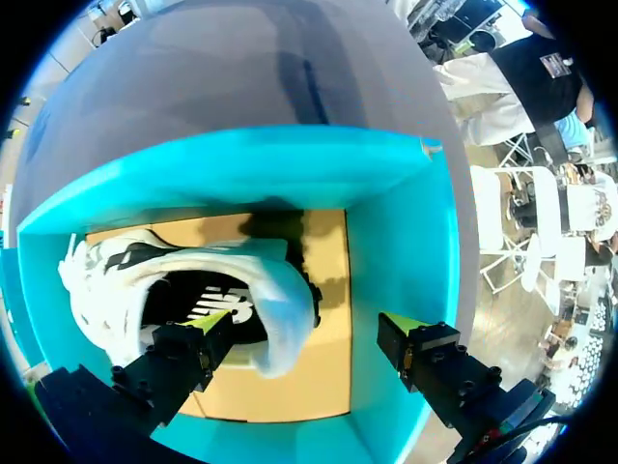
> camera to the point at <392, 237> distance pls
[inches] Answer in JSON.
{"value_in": 5}
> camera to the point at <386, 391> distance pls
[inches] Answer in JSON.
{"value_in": 5}
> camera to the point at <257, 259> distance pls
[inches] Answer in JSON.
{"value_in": 5}
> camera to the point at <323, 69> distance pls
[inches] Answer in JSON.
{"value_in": 8}
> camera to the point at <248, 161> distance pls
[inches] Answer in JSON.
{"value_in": 3}
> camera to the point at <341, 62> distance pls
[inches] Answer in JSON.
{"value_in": 8}
